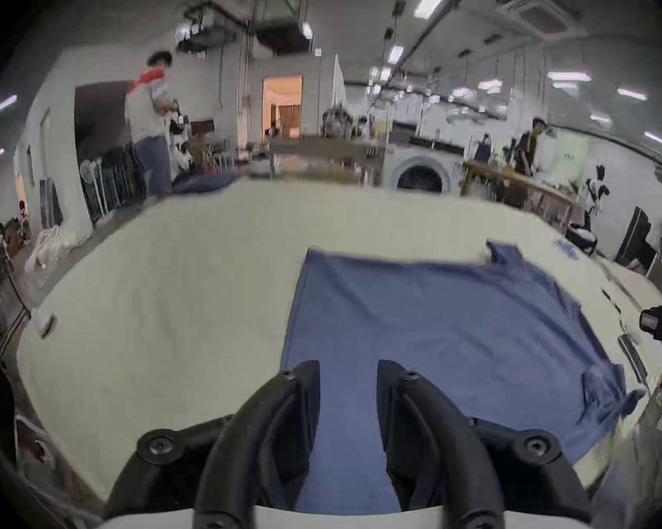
Looking through the camera, the point at <193, 254> is about 43 cm away.
Looking through the camera, the point at <272, 337> is about 29 cm away.
Looking through the camera, the point at <445, 303> is about 35 cm away.
Looking through the camera, the point at <491, 259> is about 47 cm away.
Looking through the camera, the point at <292, 122> is about 541 cm away.
Looking through the camera, the point at <375, 359> is about 27 cm away.
The z-distance from the camera to the point at <263, 95> is 487 cm.
Straight-line distance, the point at <491, 259> to the point at <292, 122>: 660 cm.
